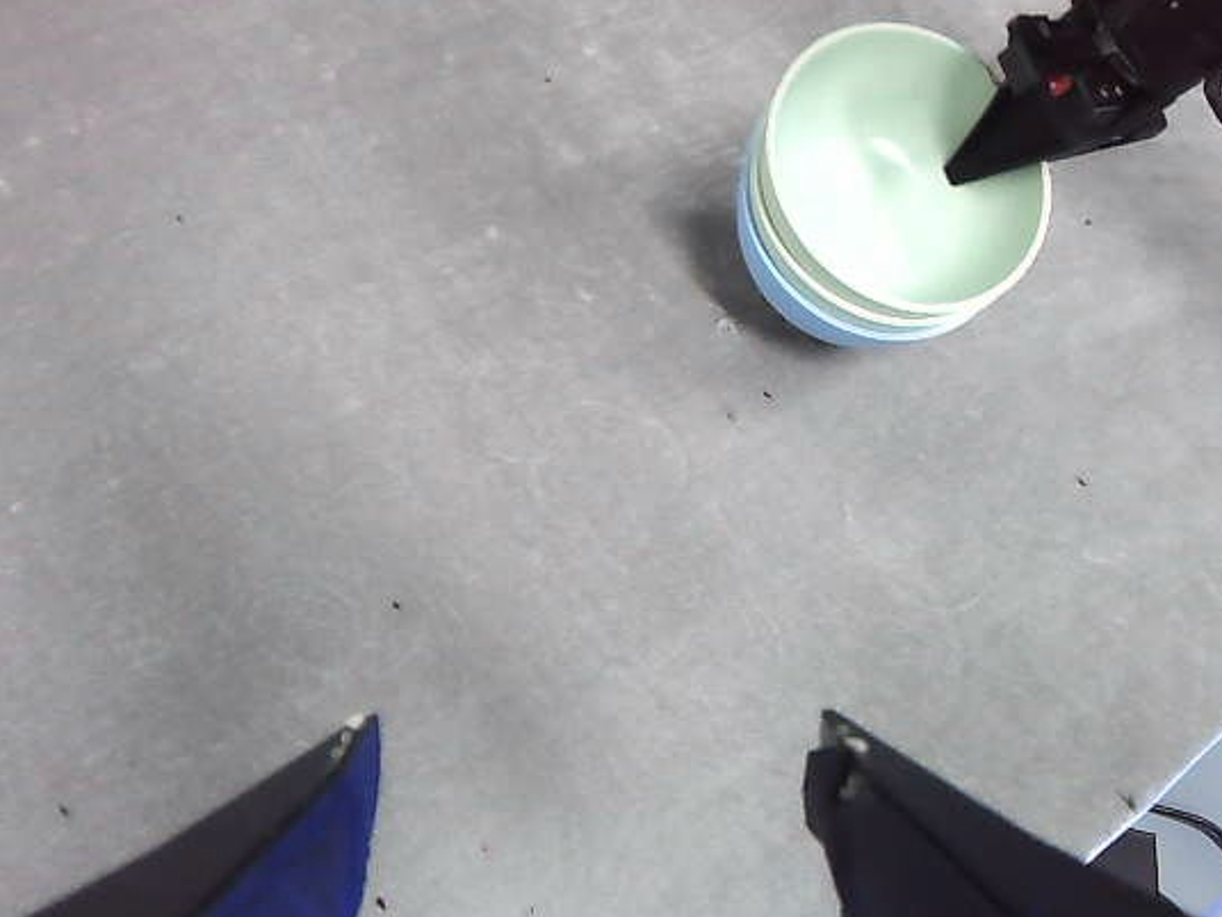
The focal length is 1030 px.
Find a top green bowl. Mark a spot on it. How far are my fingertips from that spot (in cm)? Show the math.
Where the fingertips would meet: at (598, 749), depth ≈ 13.3 cm
Top green bowl: at (872, 110), depth ≈ 50.3 cm
Ahead = object depth - fingertip depth = 50.3 - 13.3 = 37.0 cm
Right of the fingertips ≈ 13.2 cm
Down from the fingertips ≈ -23.5 cm
Total distance = √(ahead² + right² + down²) = √(37.0² + 13.2² + (-23.5)²) = 45.8 cm
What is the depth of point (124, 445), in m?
0.463
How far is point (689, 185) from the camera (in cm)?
58.7
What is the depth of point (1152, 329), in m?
0.589
